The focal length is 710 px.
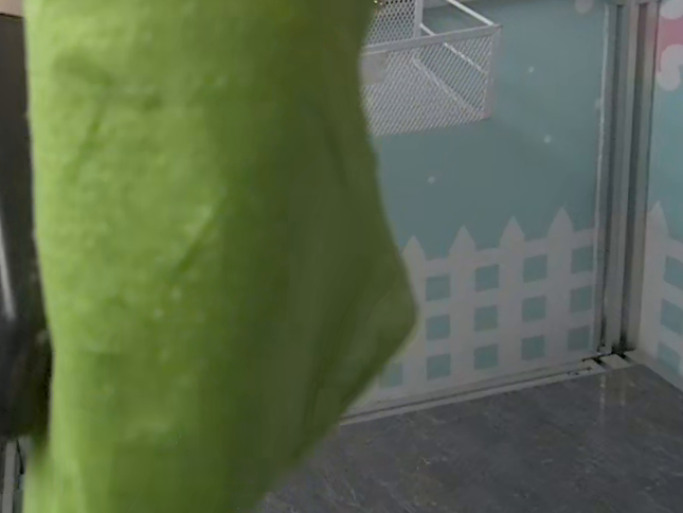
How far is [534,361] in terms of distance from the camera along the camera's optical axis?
101.8 cm

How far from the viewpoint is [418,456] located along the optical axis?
0.81 m

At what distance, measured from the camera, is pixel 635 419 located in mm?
872

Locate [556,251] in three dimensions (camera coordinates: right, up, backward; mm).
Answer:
(232, 14, -970)

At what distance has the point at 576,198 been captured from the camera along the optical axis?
953 millimetres

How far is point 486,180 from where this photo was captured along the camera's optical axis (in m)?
0.90

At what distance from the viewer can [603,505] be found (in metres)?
0.76

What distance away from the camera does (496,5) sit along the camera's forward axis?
0.82 m

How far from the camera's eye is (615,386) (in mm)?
918

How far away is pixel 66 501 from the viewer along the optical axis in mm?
63

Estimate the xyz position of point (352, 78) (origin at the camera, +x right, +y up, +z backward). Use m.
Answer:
(0.001, 0.014, -0.061)

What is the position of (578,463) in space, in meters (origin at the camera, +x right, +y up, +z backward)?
(0.202, -0.174, -0.809)
